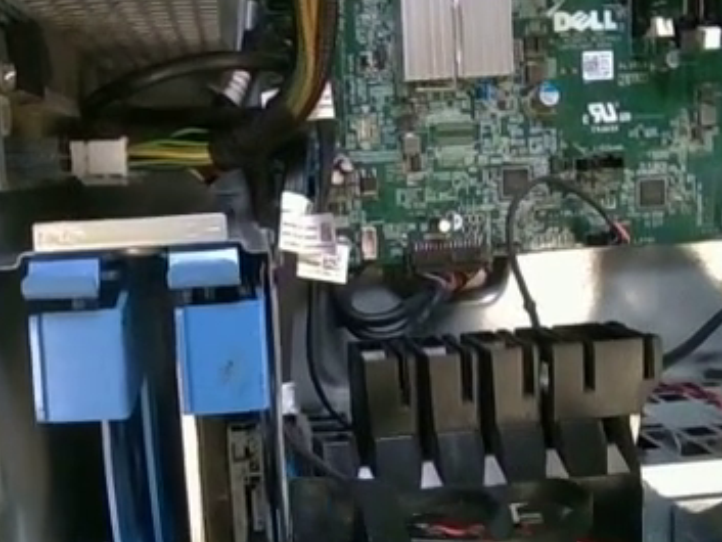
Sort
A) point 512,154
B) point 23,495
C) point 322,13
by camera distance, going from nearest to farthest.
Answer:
point 23,495, point 322,13, point 512,154

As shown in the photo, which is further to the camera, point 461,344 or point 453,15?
point 453,15

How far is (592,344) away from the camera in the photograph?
0.27 meters

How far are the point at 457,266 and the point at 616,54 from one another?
4.29 inches

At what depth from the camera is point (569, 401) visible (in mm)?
273

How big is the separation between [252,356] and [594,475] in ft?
0.45

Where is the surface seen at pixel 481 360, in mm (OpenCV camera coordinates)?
(39, 30, 272)

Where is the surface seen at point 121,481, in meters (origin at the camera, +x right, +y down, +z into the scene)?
(-0.066, 0.058, 0.218)

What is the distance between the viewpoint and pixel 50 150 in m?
0.19

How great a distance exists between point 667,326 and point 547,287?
0.06 m

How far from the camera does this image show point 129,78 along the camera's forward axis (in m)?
0.23

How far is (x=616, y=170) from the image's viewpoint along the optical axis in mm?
345

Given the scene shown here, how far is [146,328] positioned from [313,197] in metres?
0.08

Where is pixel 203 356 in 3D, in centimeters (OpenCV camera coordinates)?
(-3.7, 2.0, 18.8)

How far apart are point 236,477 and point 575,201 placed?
20.4 centimetres

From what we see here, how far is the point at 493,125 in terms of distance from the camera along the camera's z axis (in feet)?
1.09

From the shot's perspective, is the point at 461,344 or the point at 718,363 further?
the point at 718,363

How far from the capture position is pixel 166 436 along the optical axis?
23.5 centimetres

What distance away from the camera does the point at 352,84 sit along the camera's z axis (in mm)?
322

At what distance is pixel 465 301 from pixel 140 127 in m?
0.17

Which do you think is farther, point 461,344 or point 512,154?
point 512,154

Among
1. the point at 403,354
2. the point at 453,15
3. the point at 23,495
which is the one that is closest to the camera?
the point at 23,495

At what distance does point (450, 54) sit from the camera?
1.042 ft
